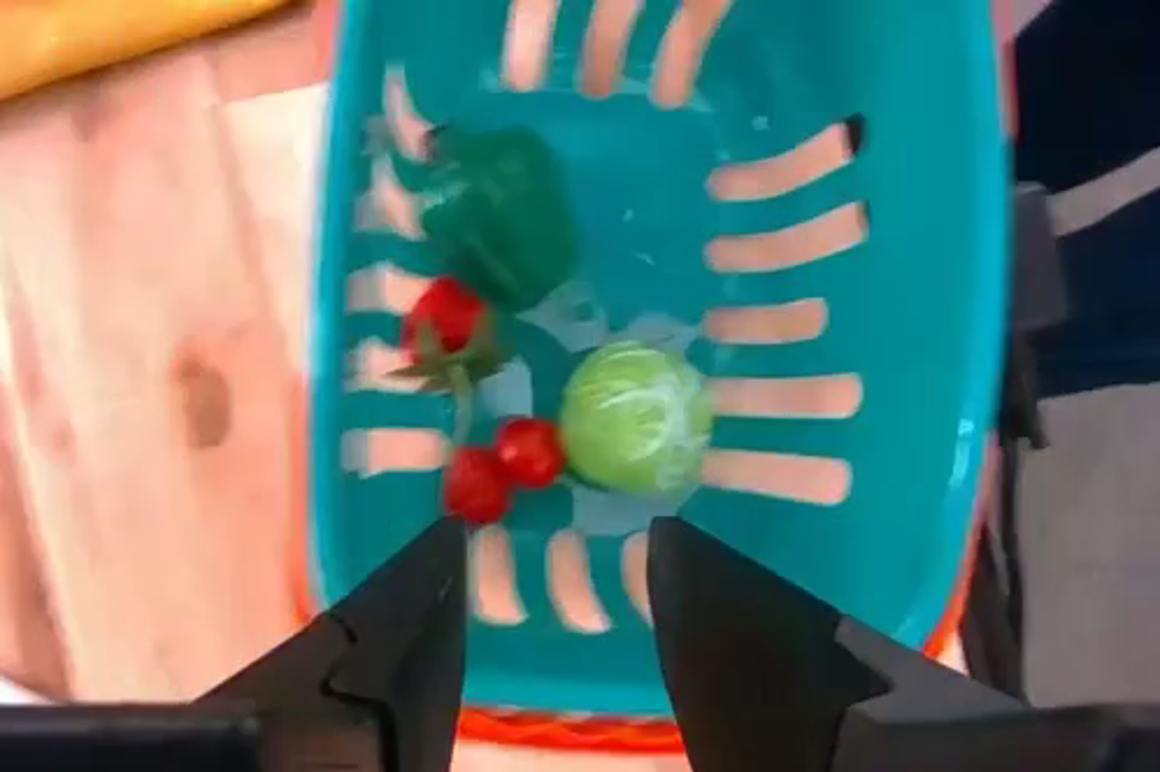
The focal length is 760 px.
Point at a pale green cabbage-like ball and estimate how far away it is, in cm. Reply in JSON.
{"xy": [633, 410], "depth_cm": 23.9}
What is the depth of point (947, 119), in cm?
19.2
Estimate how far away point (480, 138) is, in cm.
23.5
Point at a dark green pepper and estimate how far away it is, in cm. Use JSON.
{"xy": [493, 205], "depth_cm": 23.0}
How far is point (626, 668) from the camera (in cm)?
19.5
